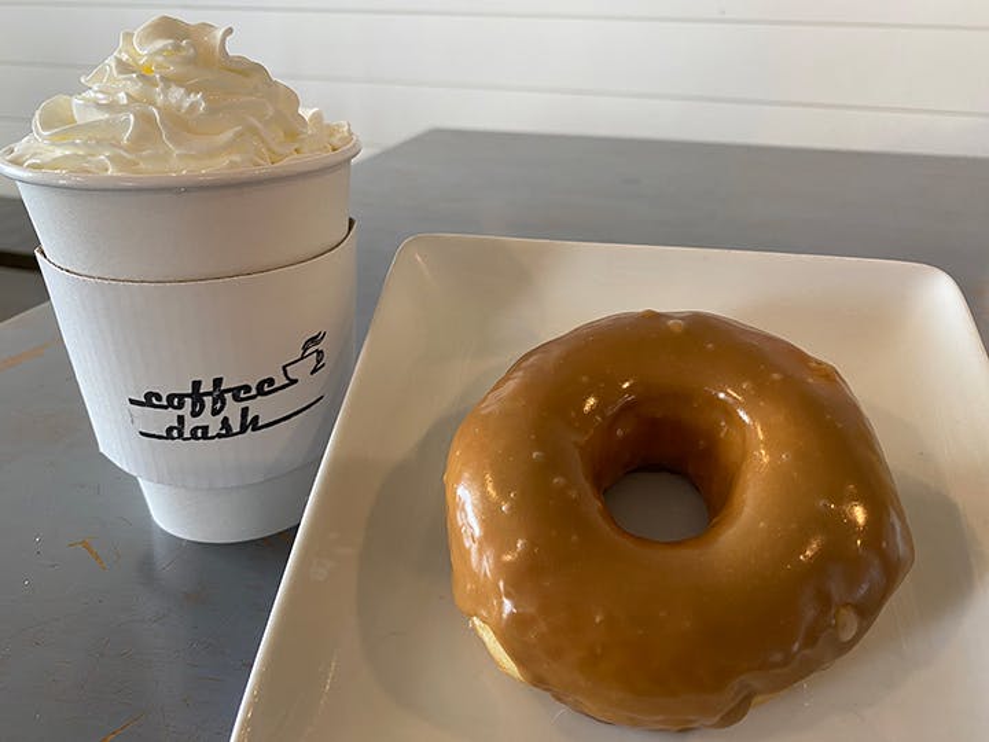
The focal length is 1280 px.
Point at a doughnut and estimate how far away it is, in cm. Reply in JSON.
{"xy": [683, 591], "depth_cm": 26.3}
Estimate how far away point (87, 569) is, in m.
0.320
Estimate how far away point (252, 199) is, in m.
0.274
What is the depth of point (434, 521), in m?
0.308
